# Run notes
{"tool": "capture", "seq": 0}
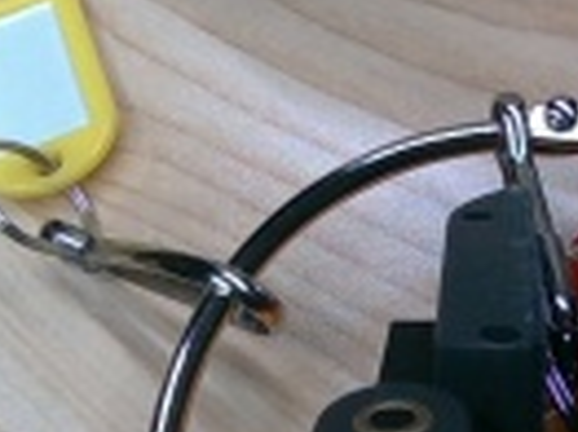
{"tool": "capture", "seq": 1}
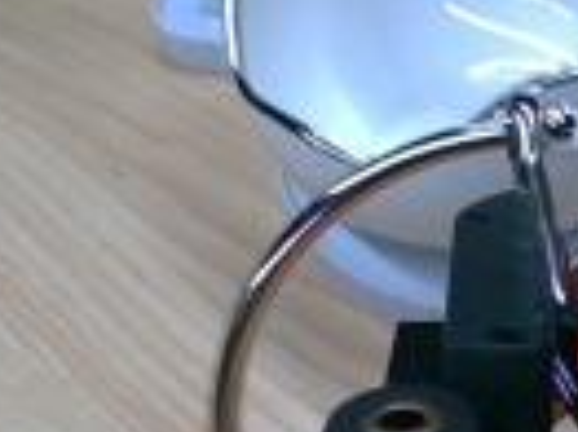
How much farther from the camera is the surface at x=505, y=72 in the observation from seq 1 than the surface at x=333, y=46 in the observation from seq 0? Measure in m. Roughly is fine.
0.07 metres

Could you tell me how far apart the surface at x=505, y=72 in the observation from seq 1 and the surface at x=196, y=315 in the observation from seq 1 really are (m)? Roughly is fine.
0.13 metres

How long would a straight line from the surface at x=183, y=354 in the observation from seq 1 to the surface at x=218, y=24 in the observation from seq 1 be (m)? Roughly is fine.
0.15 metres

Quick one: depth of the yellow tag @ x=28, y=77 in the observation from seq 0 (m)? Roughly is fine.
0.15 metres

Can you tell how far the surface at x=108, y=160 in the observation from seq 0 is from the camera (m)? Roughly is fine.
0.15 metres

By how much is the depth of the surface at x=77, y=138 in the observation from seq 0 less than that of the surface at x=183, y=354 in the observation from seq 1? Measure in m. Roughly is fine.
0.15 metres

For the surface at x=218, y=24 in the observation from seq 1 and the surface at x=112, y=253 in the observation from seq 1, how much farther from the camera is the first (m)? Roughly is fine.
0.06 metres

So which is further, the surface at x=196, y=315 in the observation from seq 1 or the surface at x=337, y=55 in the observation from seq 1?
the surface at x=196, y=315 in the observation from seq 1

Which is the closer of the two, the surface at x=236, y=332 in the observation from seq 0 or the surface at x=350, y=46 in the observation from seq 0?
the surface at x=236, y=332 in the observation from seq 0

